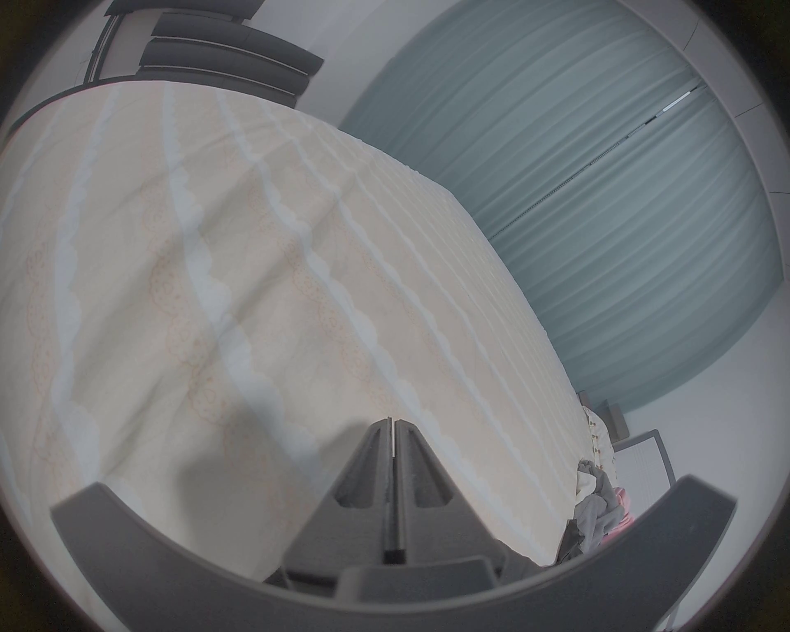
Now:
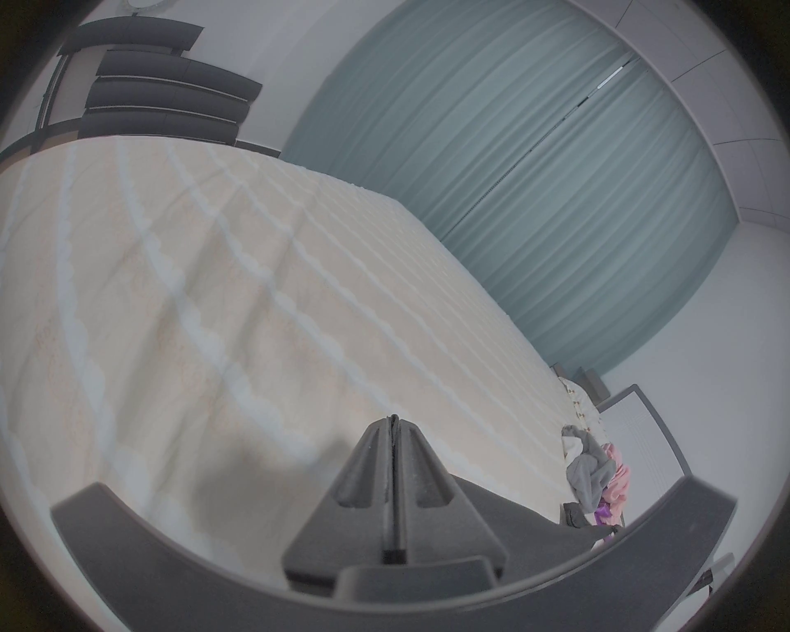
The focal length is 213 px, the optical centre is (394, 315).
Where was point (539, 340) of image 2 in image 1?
[570, 363]
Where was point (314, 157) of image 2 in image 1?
[370, 138]
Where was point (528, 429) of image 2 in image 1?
[550, 459]
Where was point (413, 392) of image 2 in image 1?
[447, 399]
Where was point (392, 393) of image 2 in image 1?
[425, 398]
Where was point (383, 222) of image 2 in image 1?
[435, 208]
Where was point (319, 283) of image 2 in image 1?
[361, 253]
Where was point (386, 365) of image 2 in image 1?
[422, 362]
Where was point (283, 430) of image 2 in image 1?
[283, 423]
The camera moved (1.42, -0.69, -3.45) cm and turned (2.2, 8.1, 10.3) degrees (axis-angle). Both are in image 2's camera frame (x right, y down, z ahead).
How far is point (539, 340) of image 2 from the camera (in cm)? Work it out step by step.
In image 1: (570, 363)
Lens distortion: too large to triangulate
Depth by eye ≈ 142.9 cm
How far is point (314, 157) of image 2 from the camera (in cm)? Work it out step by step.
In image 1: (370, 138)
Lens distortion: too large to triangulate
Depth by eye ≈ 148.3 cm
